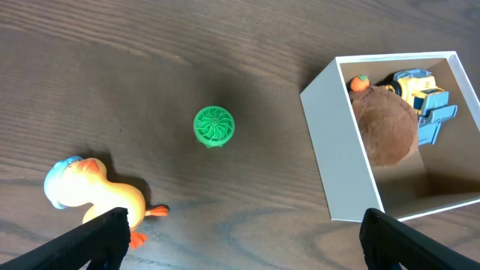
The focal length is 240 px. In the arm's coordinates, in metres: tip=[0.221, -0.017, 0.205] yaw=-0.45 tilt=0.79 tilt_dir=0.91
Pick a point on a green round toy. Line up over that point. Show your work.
Green round toy: pixel (214, 124)
Where the gripper would land: (203, 215)
Offset right in the picture ≈ 0.005 m
Offset up in the picture ≈ 0.108 m
Picture right, in the arm's axes = (cos(yaw), sin(yaw)) = (cos(-0.45), sin(-0.45)) = (0.900, -0.435)
Picture up, in the arm's axes = (-sin(yaw), cos(yaw)) = (0.435, 0.900)
Move = offset right × picture right + offset up × picture up = 0.005 × (0.900, -0.435) + 0.108 × (0.435, 0.900) = (0.051, 0.095) m
Target = tip + move = (0.221, -0.017) + (0.051, 0.095) = (0.272, 0.078) m
Length of the move = √(0.051² + 0.095²) = 0.108 m
Lined up already (within 0.02 m)? 0.108 ≥ 0.02, so no
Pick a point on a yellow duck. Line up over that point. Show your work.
Yellow duck: pixel (77, 186)
Where the gripper would land: (203, 215)
Offset right in the picture ≈ -0.129 m
Offset up in the picture ≈ 0.028 m
Picture right, in the arm's axes = (cos(yaw), sin(yaw)) = (cos(-0.45), sin(-0.45)) = (0.900, -0.435)
Picture up, in the arm's axes = (-sin(yaw), cos(yaw)) = (0.435, 0.900)
Move = offset right × picture right + offset up × picture up = -0.129 × (0.900, -0.435) + 0.028 × (0.435, 0.900) = (-0.104, 0.081) m
Target = tip + move = (0.221, -0.017) + (-0.104, 0.081) = (0.117, 0.064) m
Length of the move = √((-0.104)² + 0.081²) = 0.132 m
Lined up already (within 0.02 m)? 0.132 ≥ 0.02, so no
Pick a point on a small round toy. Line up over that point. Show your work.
Small round toy: pixel (361, 82)
Where the gripper would land: (203, 215)
Offset right in the picture ≈ 0.198 m
Offset up in the picture ≈ 0.174 m
Picture right, in the arm's axes = (cos(yaw), sin(yaw)) = (cos(-0.45), sin(-0.45)) = (0.900, -0.435)
Picture up, in the arm's axes = (-sin(yaw), cos(yaw)) = (0.435, 0.900)
Move = offset right × picture right + offset up × picture up = 0.198 × (0.900, -0.435) + 0.174 × (0.435, 0.900) = (0.254, 0.070) m
Target = tip + move = (0.221, -0.017) + (0.254, 0.070) = (0.475, 0.053) m
Length of the move = √(0.254² + 0.070²) = 0.263 m
Lined up already (within 0.02 m)? 0.263 ≥ 0.02, so no
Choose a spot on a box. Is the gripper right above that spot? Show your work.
Box: pixel (429, 184)
Where the gripper would land: (203, 215)
Offset right in the picture ≈ 0.343 m
Offset up in the picture ≈ 0.047 m
Picture right, in the arm's axes = (cos(yaw), sin(yaw)) = (cos(-0.45), sin(-0.45)) = (0.900, -0.435)
Picture up, in the arm's axes = (-sin(yaw), cos(yaw)) = (0.435, 0.900)
Move = offset right × picture right + offset up × picture up = 0.343 × (0.900, -0.435) + 0.047 × (0.435, 0.900) = (0.329, -0.107) m
Target = tip + move = (0.221, -0.017) + (0.329, -0.107) = (0.550, -0.124) m
Length of the move = √(0.329² + (-0.107)²) = 0.346 m
Lined up (within 0.02 m)? 0.346 ≥ 0.02, so no
